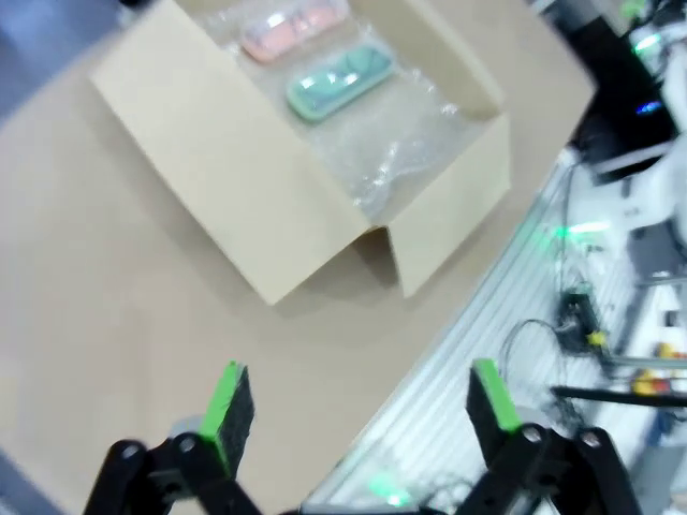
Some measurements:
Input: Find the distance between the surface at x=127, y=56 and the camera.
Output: about 13.2 inches
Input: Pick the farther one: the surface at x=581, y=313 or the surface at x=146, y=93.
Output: the surface at x=581, y=313
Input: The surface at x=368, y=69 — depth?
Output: about 18.2 inches
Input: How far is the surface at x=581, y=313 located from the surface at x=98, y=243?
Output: about 36.0 inches
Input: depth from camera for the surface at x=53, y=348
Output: about 13.1 inches
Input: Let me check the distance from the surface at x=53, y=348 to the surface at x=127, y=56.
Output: about 12.9 inches
